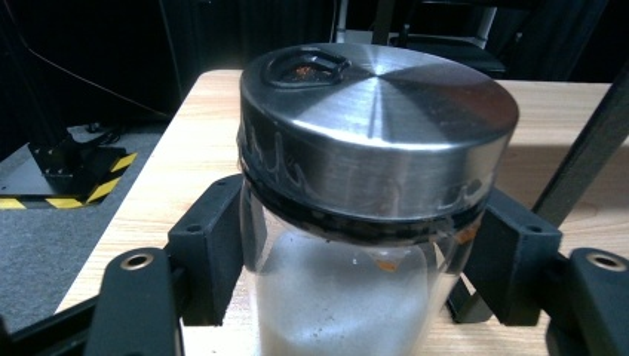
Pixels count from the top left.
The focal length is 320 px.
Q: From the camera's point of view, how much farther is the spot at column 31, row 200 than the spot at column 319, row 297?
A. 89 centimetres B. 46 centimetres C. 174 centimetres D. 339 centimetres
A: A.
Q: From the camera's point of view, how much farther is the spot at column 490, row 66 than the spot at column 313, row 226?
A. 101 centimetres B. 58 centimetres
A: A.
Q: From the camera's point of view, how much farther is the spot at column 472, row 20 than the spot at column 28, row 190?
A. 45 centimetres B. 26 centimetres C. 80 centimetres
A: A.
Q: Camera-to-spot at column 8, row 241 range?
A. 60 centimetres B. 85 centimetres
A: B.
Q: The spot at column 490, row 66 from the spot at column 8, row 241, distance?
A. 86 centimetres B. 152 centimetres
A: B.
